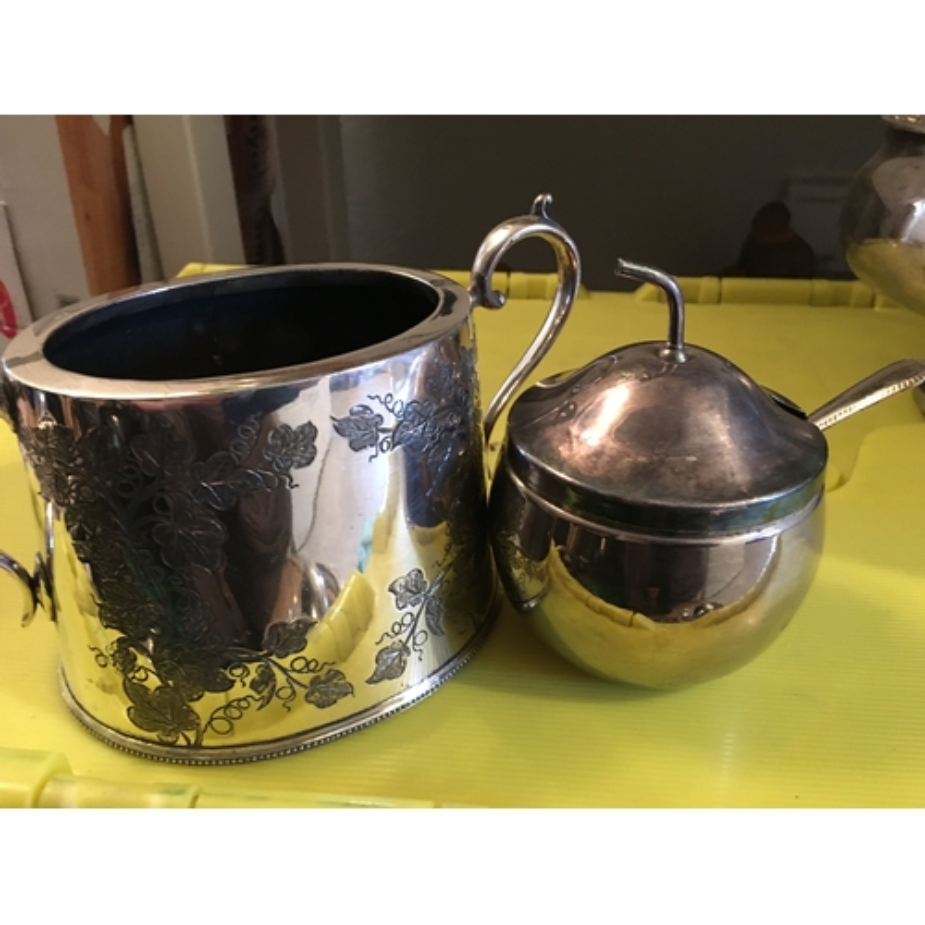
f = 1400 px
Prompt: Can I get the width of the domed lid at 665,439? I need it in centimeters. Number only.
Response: 8.9

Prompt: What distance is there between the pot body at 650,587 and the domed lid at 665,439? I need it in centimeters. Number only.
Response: 4.1

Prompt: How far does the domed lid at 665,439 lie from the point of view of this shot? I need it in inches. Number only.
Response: 15.2

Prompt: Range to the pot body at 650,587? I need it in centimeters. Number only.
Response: 38.5

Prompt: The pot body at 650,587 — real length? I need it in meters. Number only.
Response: 0.084

